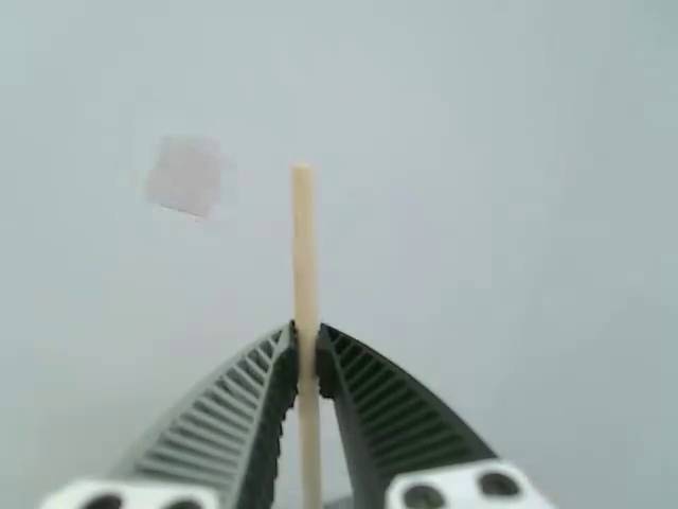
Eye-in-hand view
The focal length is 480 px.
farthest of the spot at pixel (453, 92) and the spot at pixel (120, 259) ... the spot at pixel (453, 92)
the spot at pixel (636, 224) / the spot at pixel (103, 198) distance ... 0.601 m
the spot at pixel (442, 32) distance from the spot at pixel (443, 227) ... 0.202 m
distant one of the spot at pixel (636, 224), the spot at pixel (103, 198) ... the spot at pixel (636, 224)
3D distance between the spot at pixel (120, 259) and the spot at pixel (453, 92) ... 0.366 m
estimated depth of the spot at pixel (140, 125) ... 0.392 m
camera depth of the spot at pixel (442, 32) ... 0.488 m
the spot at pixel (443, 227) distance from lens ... 0.539 m
